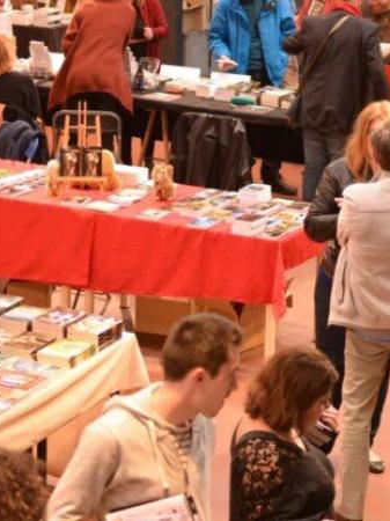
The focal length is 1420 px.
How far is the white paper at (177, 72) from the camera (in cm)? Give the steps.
Edge pixels: (159, 70), (200, 75)
Real span ≈ 29.0 cm
Apparent span = √((200 - 159)² + (75 - 70)²) = 41 px
Depth = focal length · real span / apparent span = 1420 · 29.0 / 41 = 1004.4 cm
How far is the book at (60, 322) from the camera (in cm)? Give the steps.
Edge pixels: (31, 329), (85, 314)
Real span ≈ 21.1 cm
Apparent span = √((85 - 31)² + (329 - 314)²) = 56 px
Depth = focal length · real span / apparent span = 1420 · 21.1 / 56 = 535.0 cm
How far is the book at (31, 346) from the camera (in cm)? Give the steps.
Edge pixels: (0, 349), (56, 338)
Real span ≈ 20.8 cm
Apparent span = √((56 - 0)² + (349 - 338)²) = 57 px
Depth = focal length · real span / apparent span = 1420 · 20.8 / 57 = 518.2 cm
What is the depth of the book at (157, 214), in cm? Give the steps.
Edge pixels: (140, 213), (169, 214)
Real span ≈ 13.4 cm
Apparent span = √((169 - 140)² + (214 - 213)²) = 29 px
Depth = focal length · real span / apparent span = 1420 · 13.4 / 29 = 656.1 cm
